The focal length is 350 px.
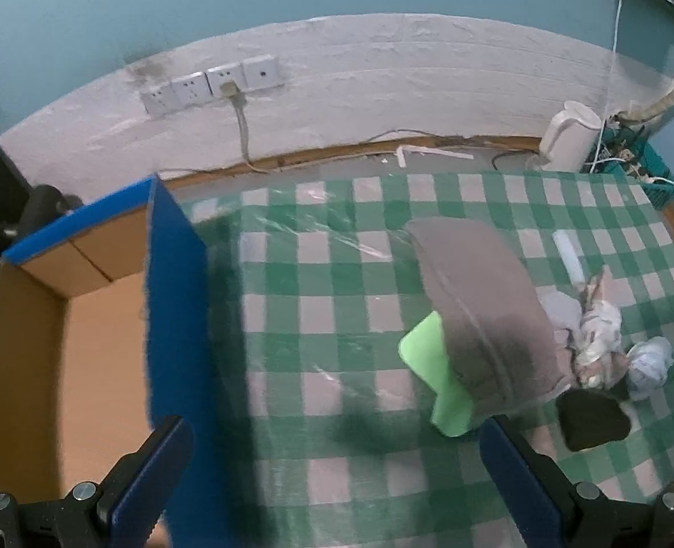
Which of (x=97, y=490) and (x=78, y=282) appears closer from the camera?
(x=97, y=490)

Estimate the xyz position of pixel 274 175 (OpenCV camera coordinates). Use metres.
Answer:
(-0.169, -0.271, 0.922)

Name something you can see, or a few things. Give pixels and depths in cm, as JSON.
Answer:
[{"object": "black cloth", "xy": [594, 422], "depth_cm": 20.1}, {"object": "open blue cardboard box", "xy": [110, 365], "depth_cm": 29.2}, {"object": "folded grey cloth", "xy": [485, 325], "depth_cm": 24.4}, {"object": "crumpled patterned garment", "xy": [596, 331], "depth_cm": 24.4}]

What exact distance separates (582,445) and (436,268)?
198 millimetres

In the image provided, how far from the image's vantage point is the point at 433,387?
10.63 inches

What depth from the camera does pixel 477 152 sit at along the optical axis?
37.26 inches

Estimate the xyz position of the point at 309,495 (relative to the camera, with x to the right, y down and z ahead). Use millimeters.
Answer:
(-20, 160, 217)

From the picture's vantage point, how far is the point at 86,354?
0.981 feet

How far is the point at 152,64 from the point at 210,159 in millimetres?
330

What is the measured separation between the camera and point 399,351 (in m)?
0.287

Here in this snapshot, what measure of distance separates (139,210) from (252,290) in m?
0.129

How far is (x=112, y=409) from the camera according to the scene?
268 millimetres

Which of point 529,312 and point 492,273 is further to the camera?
point 492,273

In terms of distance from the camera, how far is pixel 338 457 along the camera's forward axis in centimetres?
23.6

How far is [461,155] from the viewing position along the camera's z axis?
3.075 ft

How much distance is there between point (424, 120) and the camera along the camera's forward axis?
34.44 inches

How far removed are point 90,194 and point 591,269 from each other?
1.203m

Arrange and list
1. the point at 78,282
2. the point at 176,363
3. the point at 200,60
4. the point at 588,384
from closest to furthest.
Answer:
the point at 176,363 < the point at 588,384 < the point at 78,282 < the point at 200,60
